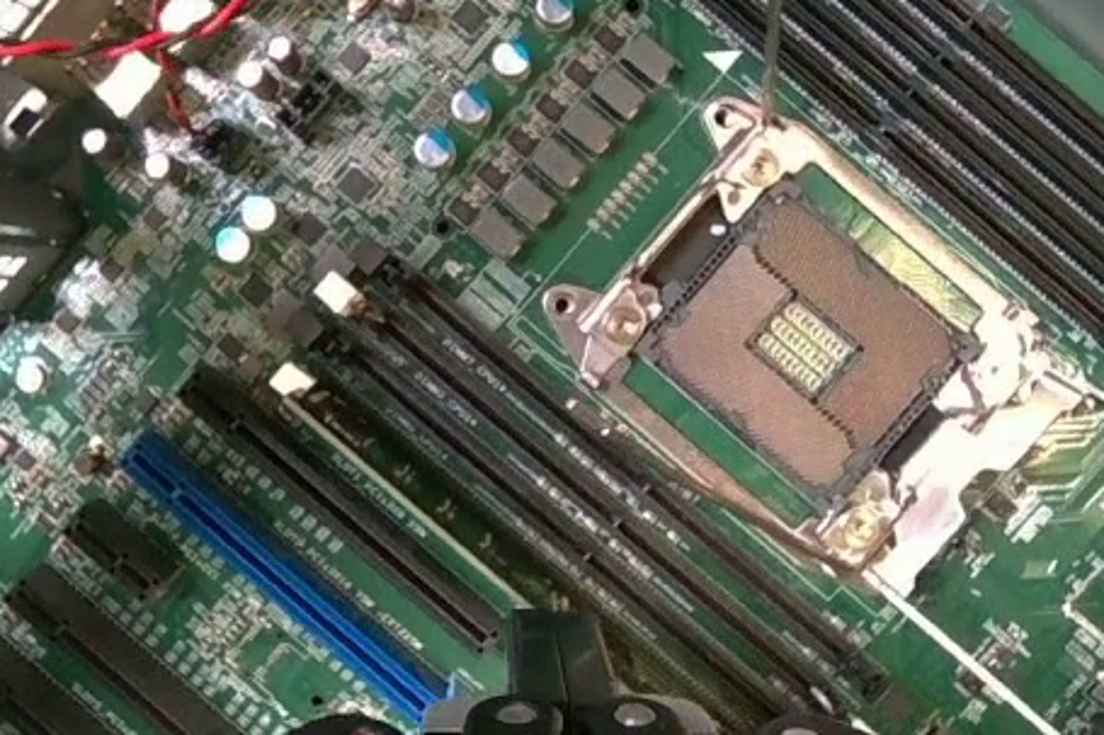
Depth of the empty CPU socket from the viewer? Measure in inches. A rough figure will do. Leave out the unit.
9

